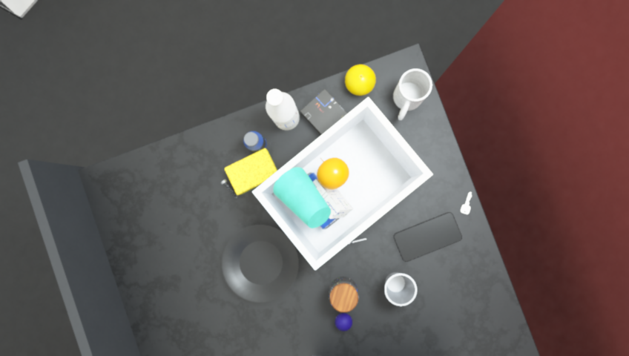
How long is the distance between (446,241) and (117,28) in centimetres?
168.5

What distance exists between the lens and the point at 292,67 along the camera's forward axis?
2.080 meters

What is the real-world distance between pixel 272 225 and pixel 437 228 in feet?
1.243

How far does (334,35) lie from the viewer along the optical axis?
6.821 ft

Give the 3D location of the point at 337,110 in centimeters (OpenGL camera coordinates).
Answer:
(5.2, 15.3, -114.7)

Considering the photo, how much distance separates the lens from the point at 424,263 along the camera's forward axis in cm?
115.1

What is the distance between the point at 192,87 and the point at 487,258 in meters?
1.427

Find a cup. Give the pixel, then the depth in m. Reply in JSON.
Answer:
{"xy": [302, 197], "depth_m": 0.966}

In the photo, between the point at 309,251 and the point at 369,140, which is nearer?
the point at 309,251

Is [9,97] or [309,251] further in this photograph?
[9,97]

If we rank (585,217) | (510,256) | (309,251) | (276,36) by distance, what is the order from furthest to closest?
(276,36), (510,256), (585,217), (309,251)

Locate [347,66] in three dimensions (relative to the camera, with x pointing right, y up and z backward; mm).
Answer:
(136, 461, -2070)

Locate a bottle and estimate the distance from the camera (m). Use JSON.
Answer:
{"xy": [254, 142], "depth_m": 1.085}

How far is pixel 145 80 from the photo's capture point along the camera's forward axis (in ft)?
6.904

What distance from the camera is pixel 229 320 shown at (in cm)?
116.3

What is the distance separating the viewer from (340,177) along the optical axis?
0.998 metres

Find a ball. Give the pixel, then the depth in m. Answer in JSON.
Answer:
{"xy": [343, 322], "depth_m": 1.113}

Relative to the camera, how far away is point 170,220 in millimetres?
1180

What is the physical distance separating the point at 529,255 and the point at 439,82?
0.689 metres

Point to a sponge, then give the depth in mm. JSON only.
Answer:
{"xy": [251, 171], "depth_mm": 1141}

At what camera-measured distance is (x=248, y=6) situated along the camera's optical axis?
6.891 feet
